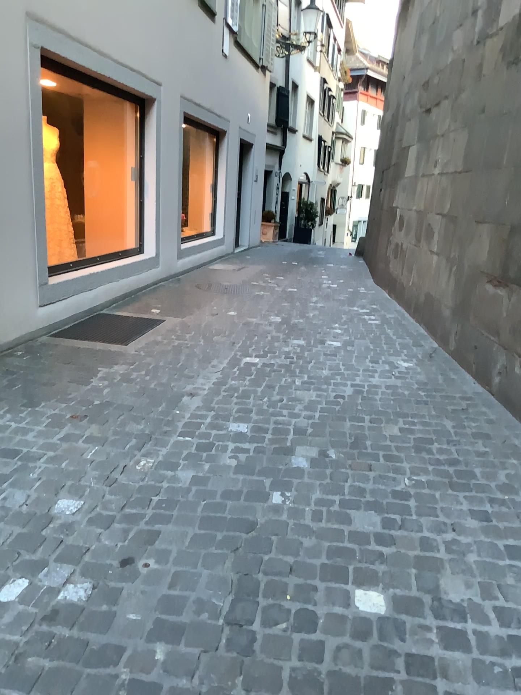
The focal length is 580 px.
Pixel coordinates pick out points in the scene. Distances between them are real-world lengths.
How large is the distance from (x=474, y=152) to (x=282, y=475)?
301 centimetres

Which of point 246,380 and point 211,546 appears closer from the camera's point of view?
point 211,546

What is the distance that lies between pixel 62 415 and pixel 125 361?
97 centimetres

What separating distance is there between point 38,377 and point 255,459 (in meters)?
1.62

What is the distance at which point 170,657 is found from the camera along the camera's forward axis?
155 cm

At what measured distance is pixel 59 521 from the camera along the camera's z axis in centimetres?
214

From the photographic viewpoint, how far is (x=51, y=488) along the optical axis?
92.2 inches

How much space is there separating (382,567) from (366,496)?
453 millimetres

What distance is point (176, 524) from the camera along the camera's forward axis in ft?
7.06

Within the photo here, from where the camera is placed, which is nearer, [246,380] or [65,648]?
[65,648]

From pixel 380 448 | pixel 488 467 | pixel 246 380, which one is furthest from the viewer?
pixel 246 380

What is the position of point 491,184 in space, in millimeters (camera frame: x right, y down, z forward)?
(1585, -1062, 3947)

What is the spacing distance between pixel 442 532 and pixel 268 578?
70cm

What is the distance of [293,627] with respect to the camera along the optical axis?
165cm

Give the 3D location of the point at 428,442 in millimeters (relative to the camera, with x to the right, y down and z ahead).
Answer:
(839, 508, 2857)

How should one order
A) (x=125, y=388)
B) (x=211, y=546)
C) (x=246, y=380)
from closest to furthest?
(x=211, y=546), (x=125, y=388), (x=246, y=380)

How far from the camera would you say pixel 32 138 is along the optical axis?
389cm

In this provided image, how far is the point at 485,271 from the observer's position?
389 cm

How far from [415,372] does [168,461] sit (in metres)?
1.96

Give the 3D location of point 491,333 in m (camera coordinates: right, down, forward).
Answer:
(1.49, -0.04, 3.70)

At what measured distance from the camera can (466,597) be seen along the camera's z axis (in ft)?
5.88

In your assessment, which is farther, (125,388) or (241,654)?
(125,388)

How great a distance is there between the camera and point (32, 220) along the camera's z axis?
13.3 ft
